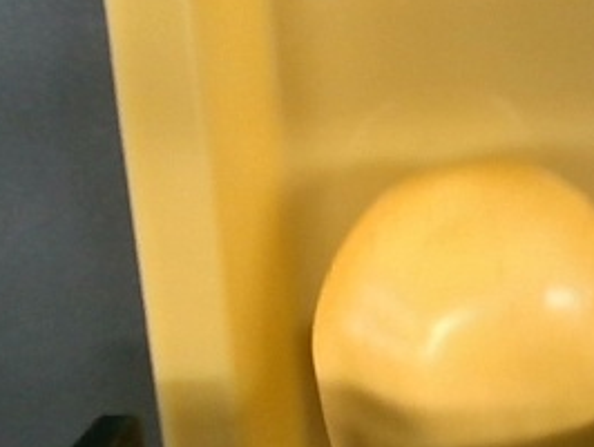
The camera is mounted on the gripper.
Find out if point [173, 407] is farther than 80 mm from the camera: Yes
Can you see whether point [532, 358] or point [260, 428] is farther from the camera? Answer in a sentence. I think point [260, 428].
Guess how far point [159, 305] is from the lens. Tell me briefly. Close to 167 mm.
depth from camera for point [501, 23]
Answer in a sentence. It's about 170 mm away.
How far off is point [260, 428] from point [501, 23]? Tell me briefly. 96 mm or so.
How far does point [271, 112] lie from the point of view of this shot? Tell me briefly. 173 mm.
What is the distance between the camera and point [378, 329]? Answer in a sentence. Point [378, 329] sits about 161 mm away.
